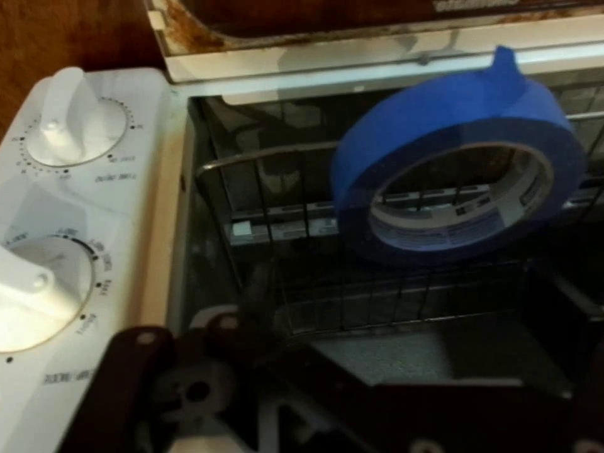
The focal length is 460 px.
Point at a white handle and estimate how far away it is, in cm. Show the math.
Location: (19, 279)
Edge pixels: (3, 293), (23, 258)
Size in the image = √((23 - 3)² + (293 - 258)²) = 40 px
Physical size ≈ 1.1 cm
Depth = focal length × physical size / size in the image = 460 × 1.1 / 40 = 12.7 cm
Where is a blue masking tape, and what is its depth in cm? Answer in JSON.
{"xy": [480, 109], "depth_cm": 16.3}
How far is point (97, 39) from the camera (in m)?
0.23
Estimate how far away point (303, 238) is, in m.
0.28
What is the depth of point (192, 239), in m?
0.19
